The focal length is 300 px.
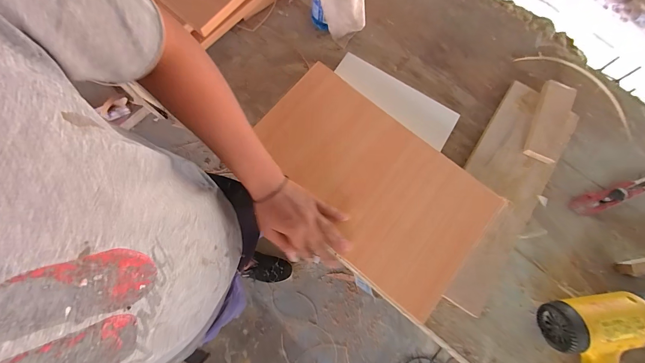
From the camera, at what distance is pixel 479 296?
49.5 centimetres

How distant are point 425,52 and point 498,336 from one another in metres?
0.527

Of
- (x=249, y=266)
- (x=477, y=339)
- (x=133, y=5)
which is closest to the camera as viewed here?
(x=133, y=5)

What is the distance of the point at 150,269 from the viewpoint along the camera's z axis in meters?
0.256

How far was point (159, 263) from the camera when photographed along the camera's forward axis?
0.880 ft

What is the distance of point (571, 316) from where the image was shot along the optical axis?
0.443 metres

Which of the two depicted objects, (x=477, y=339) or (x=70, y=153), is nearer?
(x=70, y=153)

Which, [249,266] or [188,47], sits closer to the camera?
[188,47]

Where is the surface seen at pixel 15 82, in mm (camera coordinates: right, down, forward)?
(-166, -53, 164)

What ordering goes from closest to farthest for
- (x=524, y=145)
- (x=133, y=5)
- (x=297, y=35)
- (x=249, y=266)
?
(x=133, y=5) → (x=524, y=145) → (x=297, y=35) → (x=249, y=266)

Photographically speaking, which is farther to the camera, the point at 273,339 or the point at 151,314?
the point at 273,339

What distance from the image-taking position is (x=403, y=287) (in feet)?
1.511

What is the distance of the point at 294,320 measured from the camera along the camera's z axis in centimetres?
121.6

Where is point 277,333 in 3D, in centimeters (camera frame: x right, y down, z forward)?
(-18.3, 62.2, 124.6)

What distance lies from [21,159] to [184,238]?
0.169 m

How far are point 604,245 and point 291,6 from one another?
0.738 meters

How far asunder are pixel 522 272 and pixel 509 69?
386 millimetres

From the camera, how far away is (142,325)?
27.4cm

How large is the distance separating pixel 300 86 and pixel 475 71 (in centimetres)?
34.8

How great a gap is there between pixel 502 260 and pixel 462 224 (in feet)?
0.326

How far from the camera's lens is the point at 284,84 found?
575mm

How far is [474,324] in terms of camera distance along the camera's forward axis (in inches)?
19.45

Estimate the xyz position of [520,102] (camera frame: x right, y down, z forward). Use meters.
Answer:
(0.372, -0.149, 0.572)
